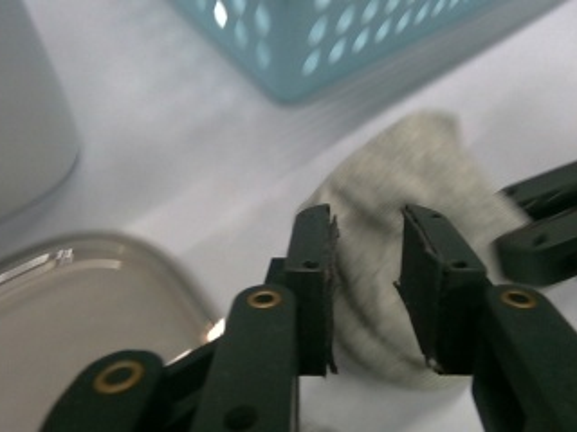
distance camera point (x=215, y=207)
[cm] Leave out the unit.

15.1

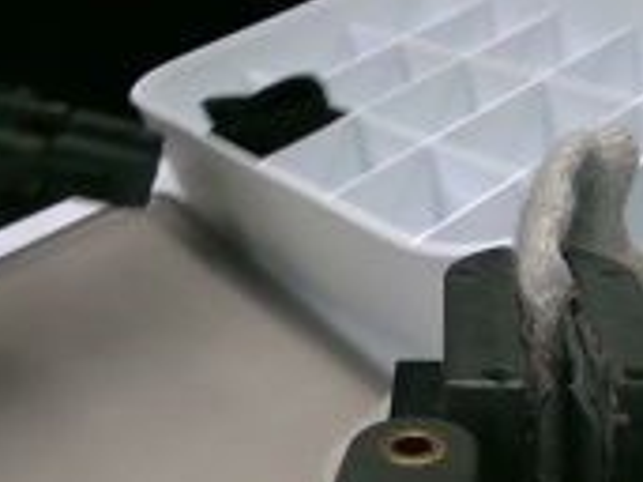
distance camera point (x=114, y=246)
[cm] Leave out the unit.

50.0

